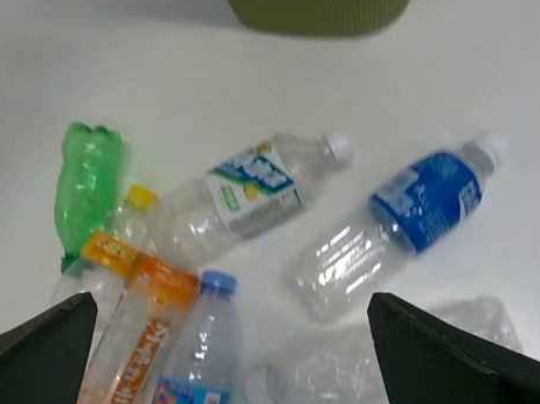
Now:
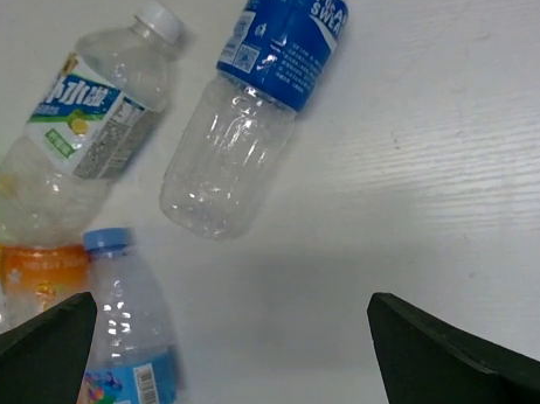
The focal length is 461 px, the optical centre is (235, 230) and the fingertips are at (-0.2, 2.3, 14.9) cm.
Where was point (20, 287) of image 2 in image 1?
[144, 290]
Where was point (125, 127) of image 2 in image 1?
[280, 208]
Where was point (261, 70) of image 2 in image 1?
[408, 217]
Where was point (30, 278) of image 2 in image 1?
[154, 286]
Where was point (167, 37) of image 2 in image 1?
[339, 161]
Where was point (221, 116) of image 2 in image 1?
[364, 233]
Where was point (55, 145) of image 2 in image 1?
[226, 198]
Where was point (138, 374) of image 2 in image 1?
[209, 399]
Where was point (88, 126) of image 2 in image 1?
[258, 196]
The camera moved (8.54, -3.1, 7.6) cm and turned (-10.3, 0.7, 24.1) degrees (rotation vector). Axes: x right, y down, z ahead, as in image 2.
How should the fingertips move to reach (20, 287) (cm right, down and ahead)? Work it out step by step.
Match in image 1: (144, 290)
Lens distortion: small
Corrected for the turn = (144, 290) rotated by (10.3, -0.7, -24.1) degrees = (155, 242)
Parallax in x = 155 - 20 = 135 px
Pixels from centre = 155 - 235 = -80 px
Depth = (focal length * move right - pixels from centre * move ahead) / parallax = (461 * 8.54 - (-80) * 7.6) / 135 = (3936.94 - (-608)) / 135 = 4544.94 / 135 = 33.7 cm
Right of the camera: about -15.9 cm
Down from the camera: about 4.2 cm
From the fingertips = (right, down, depth) - fingertips = (-15.9, 4.2, 33.7) - (-0.2, 2.3, 14.9) = (-15.7, 1.9, 18.8) cm
If I closed now, would that point be between the fingertips? no
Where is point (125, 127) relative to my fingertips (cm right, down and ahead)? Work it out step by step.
Match in image 1: (280, 208)
Lens distortion: small
Corrected for the turn = (280, 208) rotated by (10.3, -0.7, -24.1) degrees = (245, 110)
Parallax in x = 245 - 125 = 120 px
Pixels from centre = 245 - 235 = 10 px
Depth = (focal length * move right - pixels from centre * move ahead) / parallax = (461 * 8.54 - 10 * 7.6) / 120 = (3936.94 - 76) / 120 = 3860.94 / 120 = 32.2 cm
Right of the camera = (x - centre x) * depth / focal length = (125 - 235) * 32.2 / 461 = -7.7 cm
Down from the camera = (y - centre y) * depth / focal length = (127 - 230) * 32.2 / 461 = -7.2 cm
From the fingertips = (right, down, depth) - fingertips = (-7.7, -7.2, 32.2) - (-0.2, 2.3, 14.9) = (-7.5, -9.5, 17.3) cm
If I closed now, would that point be between the fingertips? no
